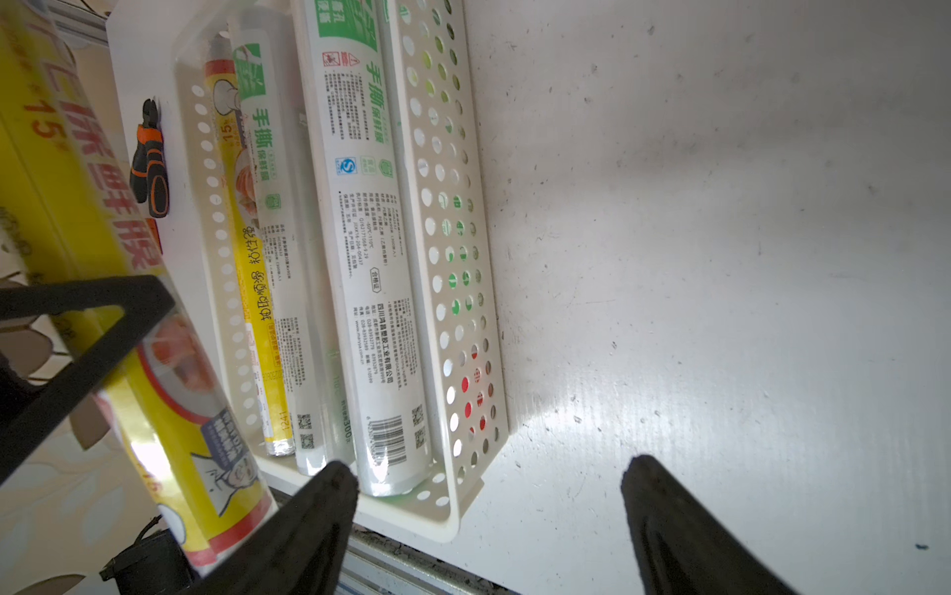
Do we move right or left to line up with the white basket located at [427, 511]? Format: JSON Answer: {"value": "left"}
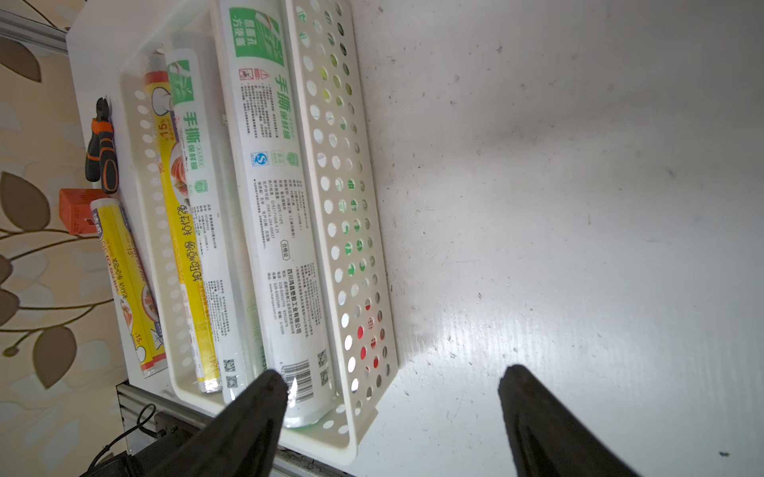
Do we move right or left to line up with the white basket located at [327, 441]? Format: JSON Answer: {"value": "left"}
